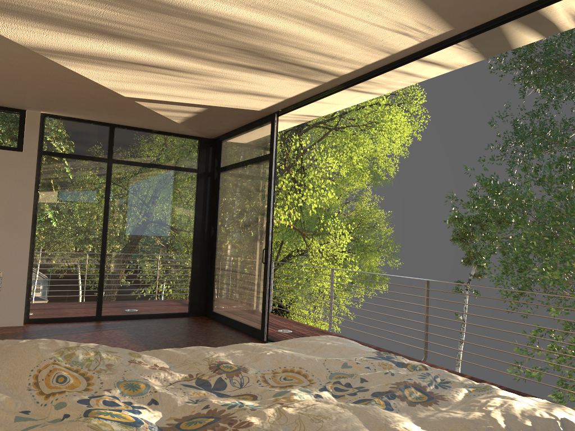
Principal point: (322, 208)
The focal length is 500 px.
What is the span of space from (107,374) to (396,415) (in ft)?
2.91

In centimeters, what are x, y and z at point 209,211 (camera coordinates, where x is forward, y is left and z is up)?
(697, 158, -5)

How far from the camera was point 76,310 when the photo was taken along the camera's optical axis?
603cm

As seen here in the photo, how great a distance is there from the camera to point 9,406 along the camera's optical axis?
1.28 metres

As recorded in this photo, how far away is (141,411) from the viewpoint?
1.32 m

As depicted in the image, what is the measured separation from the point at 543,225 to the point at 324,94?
680 cm

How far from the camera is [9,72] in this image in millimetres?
3577

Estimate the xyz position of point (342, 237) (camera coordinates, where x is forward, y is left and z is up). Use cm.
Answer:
(1133, -46, -66)

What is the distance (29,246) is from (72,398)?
5.14 m

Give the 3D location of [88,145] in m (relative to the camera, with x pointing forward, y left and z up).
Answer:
(6.17, 2.91, 0.78)

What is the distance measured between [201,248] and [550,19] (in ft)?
17.0

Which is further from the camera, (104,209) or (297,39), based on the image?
(104,209)

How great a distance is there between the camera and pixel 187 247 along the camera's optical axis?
6.79 meters

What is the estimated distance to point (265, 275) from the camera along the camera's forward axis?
5.38 metres

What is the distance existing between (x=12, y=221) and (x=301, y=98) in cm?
361

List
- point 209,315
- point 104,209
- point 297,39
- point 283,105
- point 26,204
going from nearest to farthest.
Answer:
point 297,39, point 283,105, point 26,204, point 104,209, point 209,315

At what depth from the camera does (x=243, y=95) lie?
4.50 metres

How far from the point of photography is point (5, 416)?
48.4 inches

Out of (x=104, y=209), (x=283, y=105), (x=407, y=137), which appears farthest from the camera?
(x=407, y=137)

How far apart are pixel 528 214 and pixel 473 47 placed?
7494 millimetres

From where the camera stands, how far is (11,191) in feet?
18.4

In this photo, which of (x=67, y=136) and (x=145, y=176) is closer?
(x=67, y=136)
